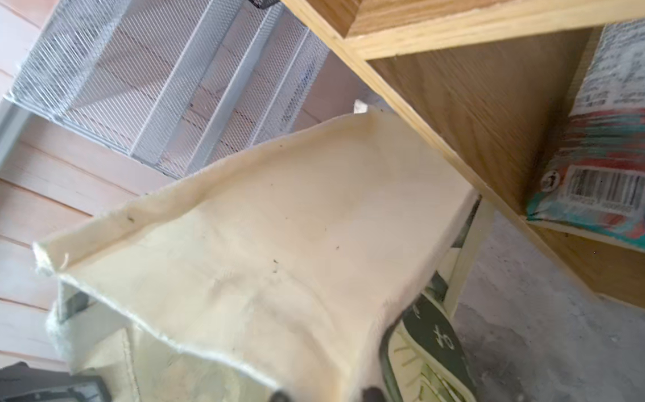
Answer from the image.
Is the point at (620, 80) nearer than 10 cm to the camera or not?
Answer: nope
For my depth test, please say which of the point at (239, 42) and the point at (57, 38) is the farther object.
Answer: the point at (239, 42)
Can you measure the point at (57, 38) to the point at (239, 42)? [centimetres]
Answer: 21.2 cm
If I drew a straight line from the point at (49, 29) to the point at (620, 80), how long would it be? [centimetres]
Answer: 52.7 cm
